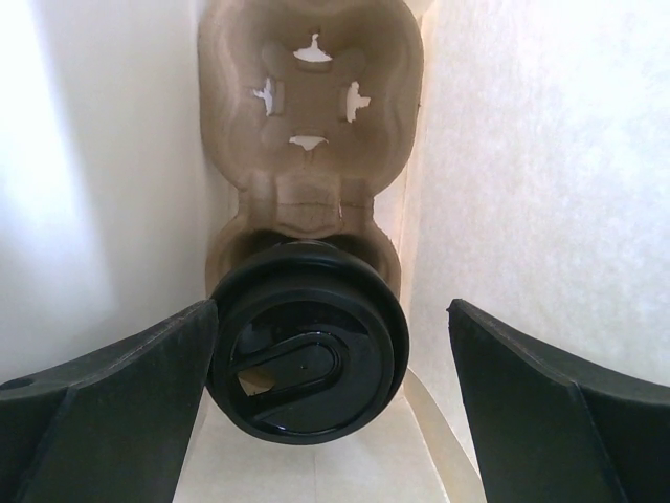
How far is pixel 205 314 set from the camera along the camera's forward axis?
13.6 centimetres

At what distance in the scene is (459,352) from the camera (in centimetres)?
13.6

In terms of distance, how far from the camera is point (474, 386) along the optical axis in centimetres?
12.1

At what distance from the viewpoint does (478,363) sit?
0.385 feet

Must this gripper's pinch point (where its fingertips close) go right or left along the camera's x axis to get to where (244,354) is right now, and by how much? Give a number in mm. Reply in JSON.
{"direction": "left", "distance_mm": 32}

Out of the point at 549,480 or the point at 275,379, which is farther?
the point at 275,379

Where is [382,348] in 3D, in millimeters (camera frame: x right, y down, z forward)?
(18, 34, 153)

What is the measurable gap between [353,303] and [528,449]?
0.238 ft

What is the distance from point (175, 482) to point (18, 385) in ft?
0.18

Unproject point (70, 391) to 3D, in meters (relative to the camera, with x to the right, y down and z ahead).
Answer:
(-0.045, 0.023, 0.069)

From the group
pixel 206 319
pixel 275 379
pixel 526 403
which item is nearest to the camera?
pixel 526 403

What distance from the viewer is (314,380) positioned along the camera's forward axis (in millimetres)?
158

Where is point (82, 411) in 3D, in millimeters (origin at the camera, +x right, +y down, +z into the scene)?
(-44, 27, 71)

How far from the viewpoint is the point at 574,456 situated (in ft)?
0.23

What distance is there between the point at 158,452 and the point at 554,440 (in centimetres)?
8.9

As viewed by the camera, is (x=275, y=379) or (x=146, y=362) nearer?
(x=146, y=362)

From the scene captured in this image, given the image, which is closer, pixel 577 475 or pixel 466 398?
pixel 577 475

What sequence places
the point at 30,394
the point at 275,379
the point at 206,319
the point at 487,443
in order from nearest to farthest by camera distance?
the point at 30,394 → the point at 487,443 → the point at 206,319 → the point at 275,379

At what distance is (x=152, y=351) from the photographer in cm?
9.7

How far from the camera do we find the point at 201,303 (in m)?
0.14

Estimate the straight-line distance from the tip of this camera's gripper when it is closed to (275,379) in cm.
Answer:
3.6

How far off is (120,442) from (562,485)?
0.09m

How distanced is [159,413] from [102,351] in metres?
0.02

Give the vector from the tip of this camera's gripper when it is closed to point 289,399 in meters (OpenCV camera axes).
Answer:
(-0.016, 0.036, 0.010)

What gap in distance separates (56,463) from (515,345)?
0.10 m

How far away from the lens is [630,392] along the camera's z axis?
0.07 metres
